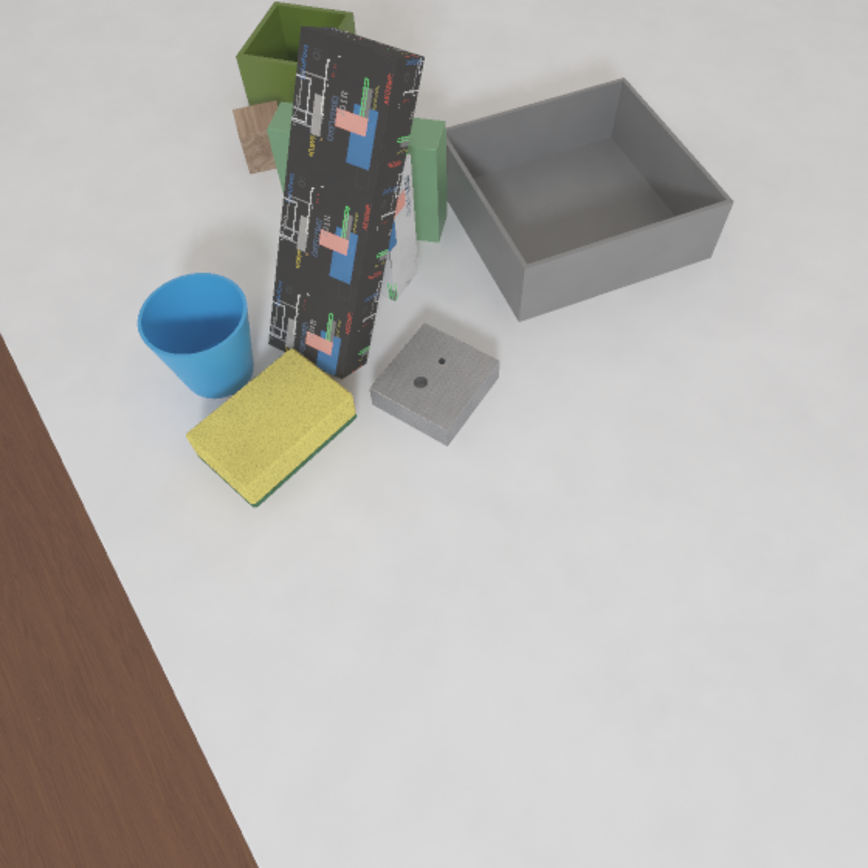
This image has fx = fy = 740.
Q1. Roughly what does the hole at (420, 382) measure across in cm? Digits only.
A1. 1.2

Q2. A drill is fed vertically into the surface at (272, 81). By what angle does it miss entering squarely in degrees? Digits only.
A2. 90

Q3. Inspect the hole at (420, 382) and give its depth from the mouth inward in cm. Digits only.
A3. 1.0

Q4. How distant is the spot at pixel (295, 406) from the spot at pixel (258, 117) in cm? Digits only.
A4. 34.6

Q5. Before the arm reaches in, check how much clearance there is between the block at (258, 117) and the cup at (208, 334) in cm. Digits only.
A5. 20.8

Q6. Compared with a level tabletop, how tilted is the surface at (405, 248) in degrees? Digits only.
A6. 90

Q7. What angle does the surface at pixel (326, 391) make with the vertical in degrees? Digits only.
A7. 90

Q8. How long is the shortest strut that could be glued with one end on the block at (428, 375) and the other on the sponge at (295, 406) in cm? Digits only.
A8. 1.6

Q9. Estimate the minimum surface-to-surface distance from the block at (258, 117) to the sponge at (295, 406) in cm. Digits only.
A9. 26.2

